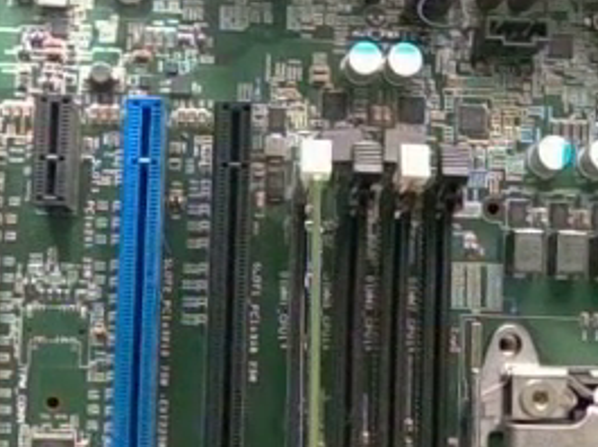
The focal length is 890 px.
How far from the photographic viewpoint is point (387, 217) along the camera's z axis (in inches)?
8.25

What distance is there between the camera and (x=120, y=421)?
0.20 m

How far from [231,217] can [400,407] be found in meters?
0.06

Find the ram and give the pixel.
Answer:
(312,400)

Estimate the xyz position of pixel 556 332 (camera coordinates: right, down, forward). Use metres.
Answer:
(0.062, 0.027, 0.215)

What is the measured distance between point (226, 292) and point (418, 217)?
48 mm

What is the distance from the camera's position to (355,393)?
0.21 m

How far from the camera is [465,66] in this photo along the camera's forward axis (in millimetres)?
222

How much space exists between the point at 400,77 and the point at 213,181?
5.1 cm

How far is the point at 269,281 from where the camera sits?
0.21m

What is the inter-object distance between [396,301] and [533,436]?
0.04 meters

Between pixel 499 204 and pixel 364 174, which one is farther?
pixel 499 204

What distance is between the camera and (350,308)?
20.9 centimetres

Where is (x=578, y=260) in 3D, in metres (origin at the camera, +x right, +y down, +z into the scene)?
(0.066, 0.009, 0.213)

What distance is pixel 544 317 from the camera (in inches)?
8.46

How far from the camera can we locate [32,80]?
212mm
